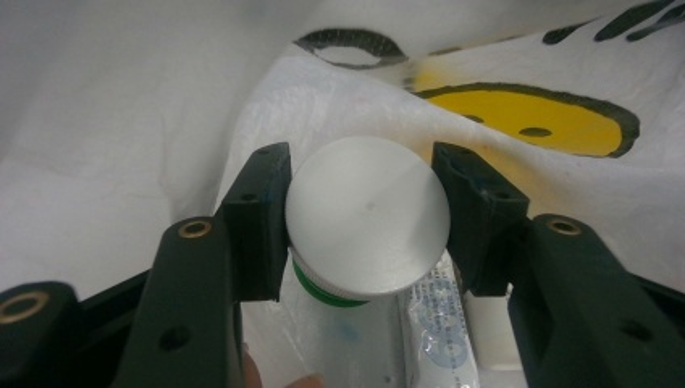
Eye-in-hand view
**The round white cap at <367, 214> and the white tube at <440, 322>: distance?
Options: 4.0 inches | 2.7 inches | 1.8 inches | 6.1 inches**
2.7 inches

**depth of the round white cap at <367, 214>
Options: 3.7 inches | 6.7 inches**
3.7 inches

**Depth reading at the white tube at <440, 322>?
Options: 11.3 inches | 5.3 inches | 51.6 inches | 24.1 inches**
5.3 inches

**distance from camera to the spot at <323, 65>?
Options: 14.6 inches | 2.8 inches | 4.8 inches | 8.4 inches**
8.4 inches

**How far is the spot at <611, 212> from me, looking through this camera?
Options: 0.8 inches | 1.6 inches | 3.3 inches | 6.7 inches**
6.7 inches

**Which object has the greater depth, the spot at <235, 128> or the spot at <522, 299>?
Options: the spot at <522, 299> | the spot at <235, 128>**
the spot at <235, 128>

